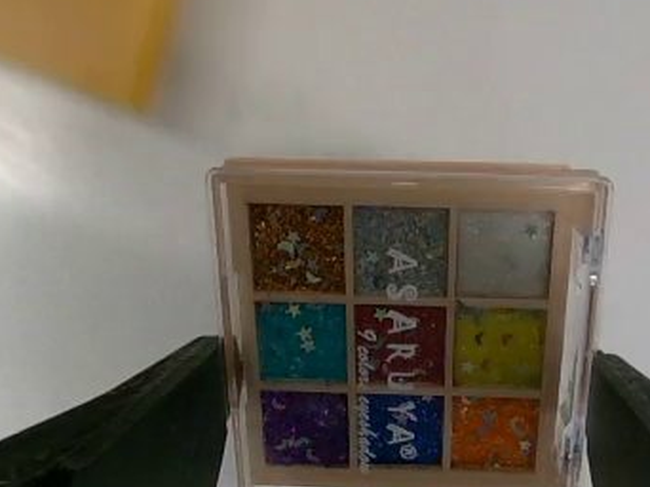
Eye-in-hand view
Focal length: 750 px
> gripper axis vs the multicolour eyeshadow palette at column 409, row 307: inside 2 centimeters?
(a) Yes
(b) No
a
